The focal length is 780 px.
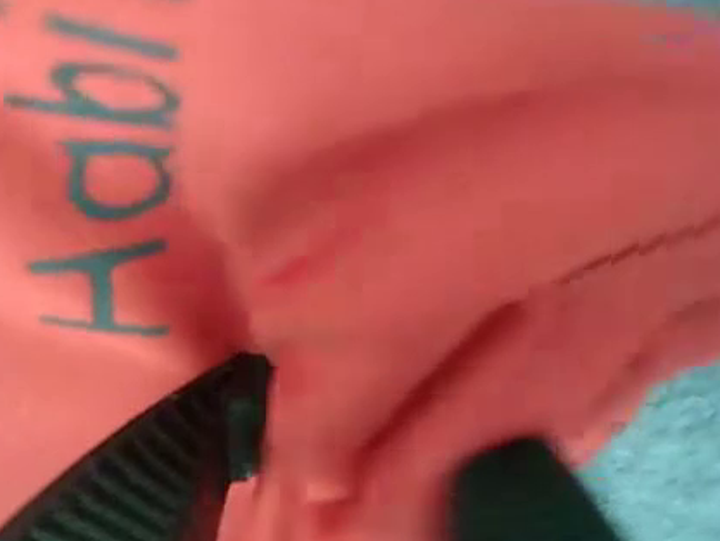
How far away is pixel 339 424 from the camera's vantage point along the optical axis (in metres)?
0.120

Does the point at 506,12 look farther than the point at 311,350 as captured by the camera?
No

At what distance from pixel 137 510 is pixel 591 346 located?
0.215ft

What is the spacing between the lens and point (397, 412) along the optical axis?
4.66 inches

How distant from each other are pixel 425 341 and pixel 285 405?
25 millimetres

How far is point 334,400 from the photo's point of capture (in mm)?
119

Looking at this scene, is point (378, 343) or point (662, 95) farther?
point (378, 343)

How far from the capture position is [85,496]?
9.5 centimetres

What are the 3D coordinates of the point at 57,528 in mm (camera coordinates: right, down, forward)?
(-35, 30, 90)

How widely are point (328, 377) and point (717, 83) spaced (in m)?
0.065

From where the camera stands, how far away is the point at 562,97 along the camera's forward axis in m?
0.094

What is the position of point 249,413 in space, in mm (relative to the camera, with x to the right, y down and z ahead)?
(-17, 22, 118)

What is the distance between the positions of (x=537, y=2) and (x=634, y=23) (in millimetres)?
11

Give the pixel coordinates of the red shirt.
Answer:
[14,99]

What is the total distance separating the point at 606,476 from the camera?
0.447ft

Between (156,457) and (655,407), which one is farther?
(655,407)

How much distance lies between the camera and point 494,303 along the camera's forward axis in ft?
0.365

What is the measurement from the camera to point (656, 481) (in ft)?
0.451
